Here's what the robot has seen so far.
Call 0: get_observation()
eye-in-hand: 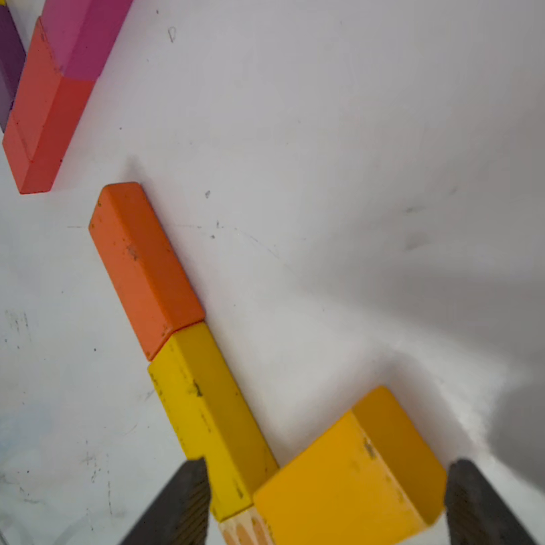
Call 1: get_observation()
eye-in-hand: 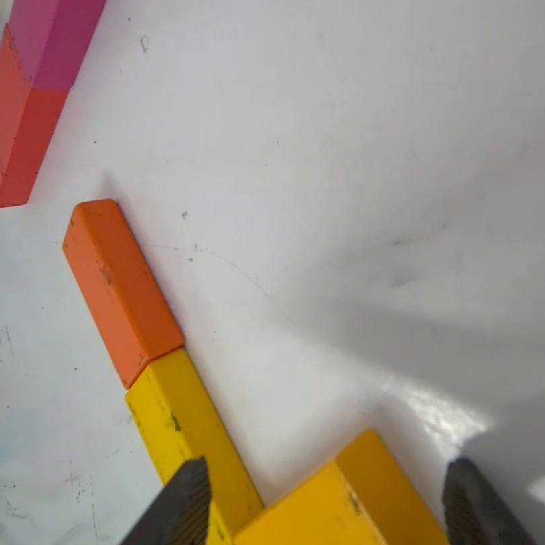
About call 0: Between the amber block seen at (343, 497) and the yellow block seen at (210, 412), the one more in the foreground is the amber block.
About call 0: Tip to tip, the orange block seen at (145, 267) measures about 5.8 centimetres.
